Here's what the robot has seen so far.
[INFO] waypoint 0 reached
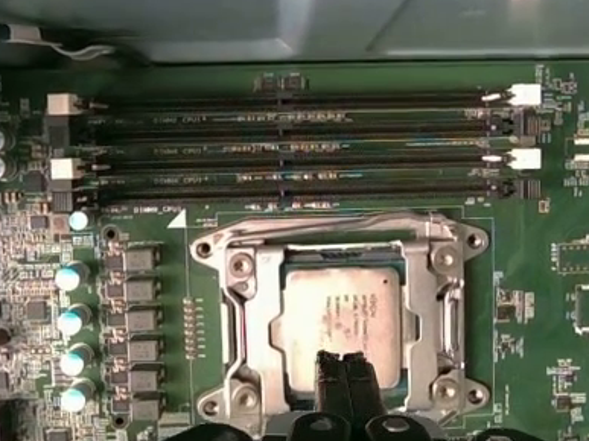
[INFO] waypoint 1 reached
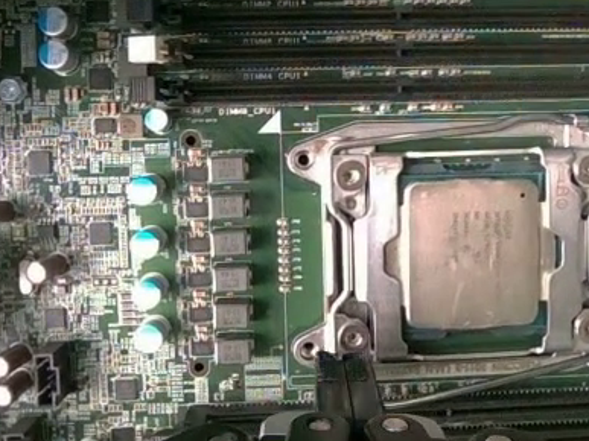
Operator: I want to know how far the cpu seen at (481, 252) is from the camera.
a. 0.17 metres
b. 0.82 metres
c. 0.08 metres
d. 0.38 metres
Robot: a
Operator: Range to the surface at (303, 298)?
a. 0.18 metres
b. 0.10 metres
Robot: a
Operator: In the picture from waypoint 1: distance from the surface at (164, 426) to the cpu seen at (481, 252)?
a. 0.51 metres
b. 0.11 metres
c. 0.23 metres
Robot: b
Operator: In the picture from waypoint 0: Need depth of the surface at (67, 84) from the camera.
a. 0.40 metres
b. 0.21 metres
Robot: b
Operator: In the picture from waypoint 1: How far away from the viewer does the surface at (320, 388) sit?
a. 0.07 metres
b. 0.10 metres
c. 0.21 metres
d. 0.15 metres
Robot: d
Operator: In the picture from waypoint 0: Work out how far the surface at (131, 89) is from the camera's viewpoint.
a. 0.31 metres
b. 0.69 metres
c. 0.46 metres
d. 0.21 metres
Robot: d
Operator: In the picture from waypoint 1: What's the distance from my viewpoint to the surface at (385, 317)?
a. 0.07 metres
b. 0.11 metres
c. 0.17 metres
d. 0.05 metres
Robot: c
